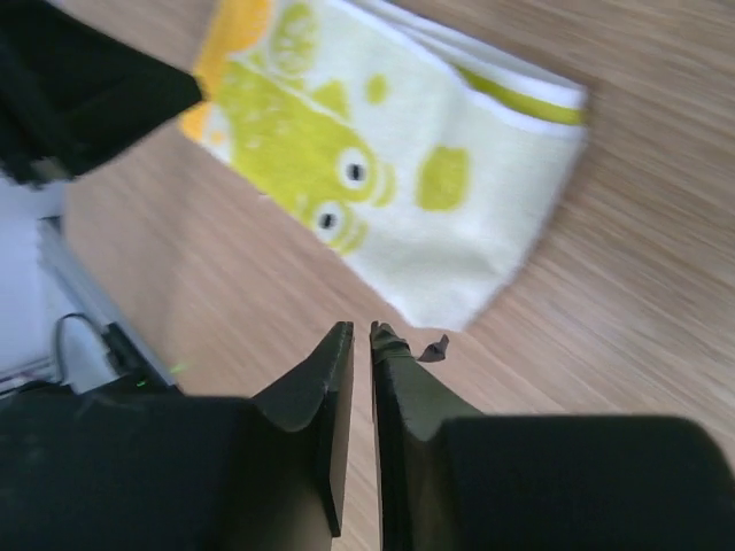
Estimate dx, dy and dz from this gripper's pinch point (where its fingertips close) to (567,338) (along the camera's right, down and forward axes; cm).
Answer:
(9.7, 1.2, 6.4)

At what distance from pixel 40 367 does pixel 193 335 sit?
49.9 centimetres

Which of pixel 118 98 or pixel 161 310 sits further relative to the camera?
pixel 161 310

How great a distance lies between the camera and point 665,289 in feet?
0.598

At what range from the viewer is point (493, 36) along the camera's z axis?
203 mm

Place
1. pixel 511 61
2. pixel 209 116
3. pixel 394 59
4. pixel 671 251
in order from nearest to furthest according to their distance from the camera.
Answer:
pixel 671 251, pixel 511 61, pixel 394 59, pixel 209 116

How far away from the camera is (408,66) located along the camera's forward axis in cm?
23.1

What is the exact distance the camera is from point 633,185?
0.594ft

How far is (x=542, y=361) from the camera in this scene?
0.734ft

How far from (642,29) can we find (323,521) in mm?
197

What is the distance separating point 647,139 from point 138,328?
0.559 m

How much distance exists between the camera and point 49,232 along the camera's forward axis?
25.33 inches

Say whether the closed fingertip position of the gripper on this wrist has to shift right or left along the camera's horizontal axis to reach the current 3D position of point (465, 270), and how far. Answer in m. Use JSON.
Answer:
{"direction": "right", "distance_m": 0.054}

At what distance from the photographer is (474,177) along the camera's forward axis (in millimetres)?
222

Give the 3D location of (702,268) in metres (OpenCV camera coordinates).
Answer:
(0.129, -0.003, 0.173)

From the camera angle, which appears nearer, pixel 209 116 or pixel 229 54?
pixel 229 54

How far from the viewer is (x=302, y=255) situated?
0.322 metres

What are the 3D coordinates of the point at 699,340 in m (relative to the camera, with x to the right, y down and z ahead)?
(0.133, 0.026, 0.178)

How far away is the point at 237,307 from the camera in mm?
395

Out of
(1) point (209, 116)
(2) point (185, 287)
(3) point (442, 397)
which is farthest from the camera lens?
(2) point (185, 287)

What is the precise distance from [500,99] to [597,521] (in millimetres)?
207

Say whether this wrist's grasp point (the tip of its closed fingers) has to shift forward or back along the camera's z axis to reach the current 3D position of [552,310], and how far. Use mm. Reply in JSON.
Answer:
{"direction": "forward", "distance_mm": 65}

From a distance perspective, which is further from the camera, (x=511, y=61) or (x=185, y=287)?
(x=185, y=287)

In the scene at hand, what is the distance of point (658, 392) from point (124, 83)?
0.267m

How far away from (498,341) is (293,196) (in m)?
0.163

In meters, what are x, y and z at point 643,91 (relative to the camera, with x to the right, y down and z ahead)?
(0.106, -0.071, 0.172)

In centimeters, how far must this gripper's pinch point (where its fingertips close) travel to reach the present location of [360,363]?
16.6
